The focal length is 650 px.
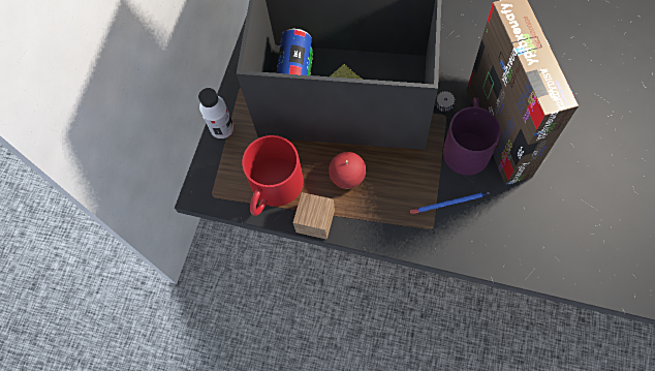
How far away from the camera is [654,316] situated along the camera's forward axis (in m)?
1.032

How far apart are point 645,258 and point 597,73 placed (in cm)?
35.8

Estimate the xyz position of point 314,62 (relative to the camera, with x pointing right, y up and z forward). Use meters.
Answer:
(-0.024, 0.232, 1.228)

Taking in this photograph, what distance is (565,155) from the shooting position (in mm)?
1140

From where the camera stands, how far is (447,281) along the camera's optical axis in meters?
1.846

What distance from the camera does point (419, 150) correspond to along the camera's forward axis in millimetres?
1156

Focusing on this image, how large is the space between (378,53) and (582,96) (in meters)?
0.388

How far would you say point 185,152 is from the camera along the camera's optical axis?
1710 mm

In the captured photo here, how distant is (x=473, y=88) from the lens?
1.148m

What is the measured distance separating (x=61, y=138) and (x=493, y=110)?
2.394 ft

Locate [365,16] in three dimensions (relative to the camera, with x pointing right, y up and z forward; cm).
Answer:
(6.6, 29.5, 112.7)

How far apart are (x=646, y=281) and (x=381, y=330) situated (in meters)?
0.876

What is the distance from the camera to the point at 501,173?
1126 millimetres

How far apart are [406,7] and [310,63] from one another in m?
0.206

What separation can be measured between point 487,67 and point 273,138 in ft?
1.214

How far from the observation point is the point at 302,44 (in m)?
1.118

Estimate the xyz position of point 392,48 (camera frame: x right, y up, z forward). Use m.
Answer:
(0.121, 0.257, 1.211)

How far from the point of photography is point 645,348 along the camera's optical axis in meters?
1.751
